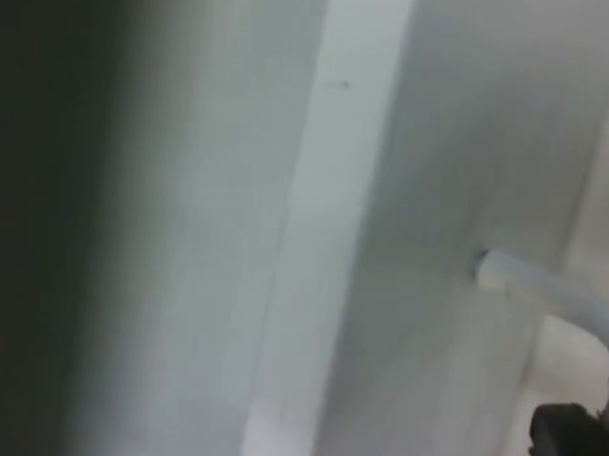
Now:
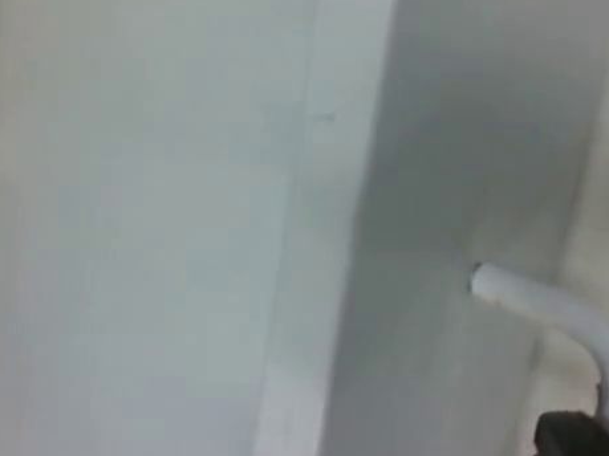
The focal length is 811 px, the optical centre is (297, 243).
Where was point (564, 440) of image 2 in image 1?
on the gripper
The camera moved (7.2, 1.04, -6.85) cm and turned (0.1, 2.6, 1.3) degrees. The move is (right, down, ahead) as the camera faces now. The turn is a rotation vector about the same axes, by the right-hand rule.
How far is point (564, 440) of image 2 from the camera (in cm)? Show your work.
Match in image 1: it moves with the camera, so can't triangulate
Depth ≈ 10.6 cm
